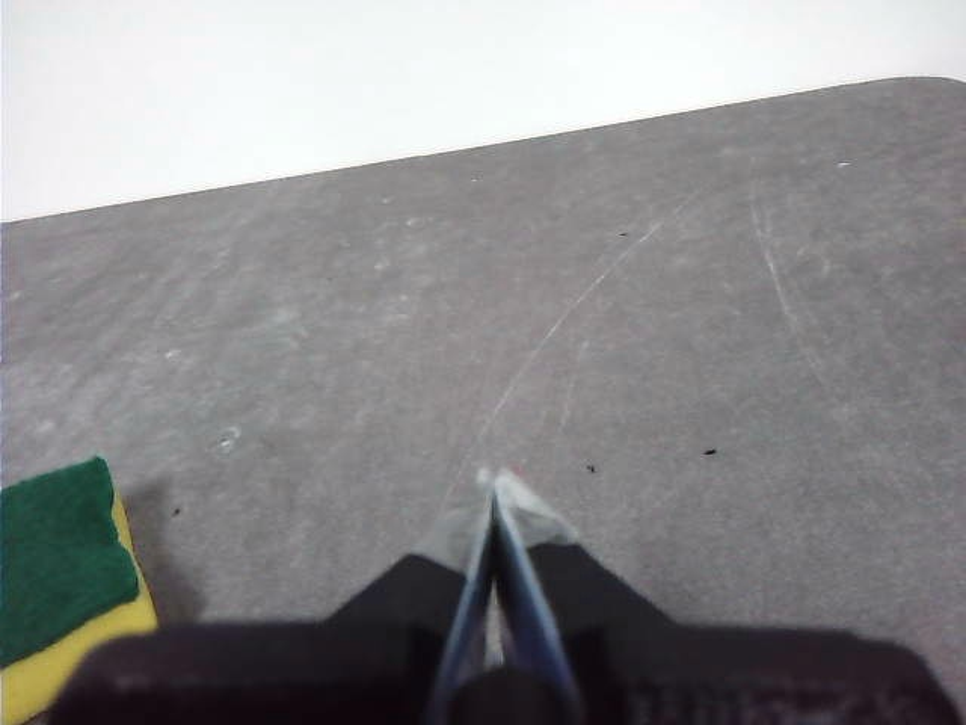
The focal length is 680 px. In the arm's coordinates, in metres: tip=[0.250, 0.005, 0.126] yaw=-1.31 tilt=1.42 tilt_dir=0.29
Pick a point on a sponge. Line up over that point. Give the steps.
Sponge: at (76, 595)
Spot straight below the gripper: below the picture
Offset right in the picture: about -0.161 m
Offset up in the picture: about 0.066 m
Picture right, in the arm's axes = (cos(yaw), sin(yaw)) = (cos(-1.31), sin(-1.31)) = (0.258, -0.966)
Picture up, in the arm's axes = (-sin(yaw), cos(yaw)) = (0.966, 0.258)
Move = offset right * picture right + offset up * picture up = -0.161 * (0.258, -0.966) + 0.066 * (0.966, 0.258) = (0.022, 0.173) m
New position = tip + move = (0.250, 0.005) + (0.022, 0.173) = (0.272, 0.178) m
Distance to move = sqrt(0.022^2 + 0.173^2) = 0.174 m
Lined up already (within 0.02 m)? 0.174 >= 0.02, so no
